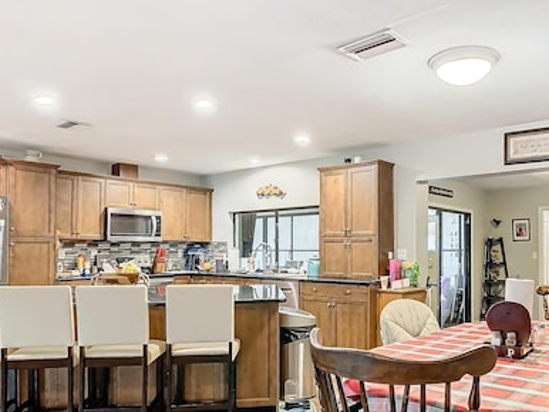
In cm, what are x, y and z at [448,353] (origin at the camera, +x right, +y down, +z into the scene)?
(74, 62, 198)

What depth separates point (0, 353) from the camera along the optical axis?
9.73 feet

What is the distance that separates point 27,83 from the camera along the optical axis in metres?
3.76

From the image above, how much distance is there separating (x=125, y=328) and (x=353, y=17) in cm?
214

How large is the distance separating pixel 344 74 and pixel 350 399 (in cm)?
231

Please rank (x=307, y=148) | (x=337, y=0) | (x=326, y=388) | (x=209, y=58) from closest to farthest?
(x=326, y=388)
(x=337, y=0)
(x=209, y=58)
(x=307, y=148)

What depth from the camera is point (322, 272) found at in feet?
18.6

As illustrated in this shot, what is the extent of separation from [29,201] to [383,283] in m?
3.94

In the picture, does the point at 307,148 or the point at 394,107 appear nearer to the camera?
the point at 394,107

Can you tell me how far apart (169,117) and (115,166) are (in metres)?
2.67

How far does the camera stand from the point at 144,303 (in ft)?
9.77

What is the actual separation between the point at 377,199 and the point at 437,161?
29.1 inches

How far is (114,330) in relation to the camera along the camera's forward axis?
2961 millimetres

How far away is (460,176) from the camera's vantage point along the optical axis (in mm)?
4973

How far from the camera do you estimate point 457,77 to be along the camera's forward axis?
298 centimetres

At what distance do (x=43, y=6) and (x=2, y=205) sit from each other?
340 cm

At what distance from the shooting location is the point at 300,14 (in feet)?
8.46

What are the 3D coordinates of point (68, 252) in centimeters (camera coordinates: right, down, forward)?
(-260, 62, 661)

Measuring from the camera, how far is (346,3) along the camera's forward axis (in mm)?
2445

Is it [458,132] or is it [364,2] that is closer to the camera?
[364,2]

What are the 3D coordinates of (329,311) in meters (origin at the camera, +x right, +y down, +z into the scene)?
(0.61, 1.17, 5.35)

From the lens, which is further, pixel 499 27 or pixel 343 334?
pixel 343 334

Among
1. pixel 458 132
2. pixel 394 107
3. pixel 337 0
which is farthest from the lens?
pixel 458 132
